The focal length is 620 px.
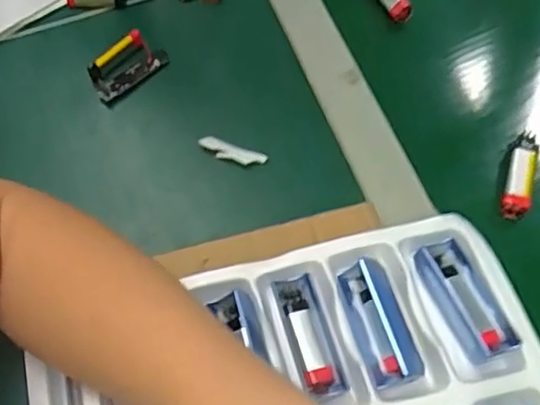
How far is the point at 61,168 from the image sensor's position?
53.5cm

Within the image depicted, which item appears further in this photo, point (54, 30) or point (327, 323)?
point (54, 30)

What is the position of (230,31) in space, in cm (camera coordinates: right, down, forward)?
(-3.8, -15.6, 56.8)

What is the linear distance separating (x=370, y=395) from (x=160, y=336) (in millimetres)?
145

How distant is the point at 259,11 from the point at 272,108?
0.091 m

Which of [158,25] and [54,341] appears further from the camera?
[158,25]

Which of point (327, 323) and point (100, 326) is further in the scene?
point (327, 323)

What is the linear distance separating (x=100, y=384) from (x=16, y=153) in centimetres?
28.5

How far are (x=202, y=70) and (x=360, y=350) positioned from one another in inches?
11.27

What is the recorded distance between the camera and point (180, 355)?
0.313 metres

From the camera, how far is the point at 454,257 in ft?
1.414

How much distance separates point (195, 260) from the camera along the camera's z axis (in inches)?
17.56

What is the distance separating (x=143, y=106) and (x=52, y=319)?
0.810 ft

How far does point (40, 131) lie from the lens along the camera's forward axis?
533mm

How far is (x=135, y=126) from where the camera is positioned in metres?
0.520

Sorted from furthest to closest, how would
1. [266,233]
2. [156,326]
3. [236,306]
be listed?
[266,233]
[236,306]
[156,326]

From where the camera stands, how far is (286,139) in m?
0.559

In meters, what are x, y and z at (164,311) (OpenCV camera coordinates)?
(-0.057, 0.058, 0.325)

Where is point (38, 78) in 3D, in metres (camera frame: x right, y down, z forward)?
(-0.209, -0.113, 0.536)

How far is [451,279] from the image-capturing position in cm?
42.3

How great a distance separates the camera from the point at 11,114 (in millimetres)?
532

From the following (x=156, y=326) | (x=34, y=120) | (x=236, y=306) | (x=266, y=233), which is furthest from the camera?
(x=34, y=120)

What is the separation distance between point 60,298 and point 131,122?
0.229 m
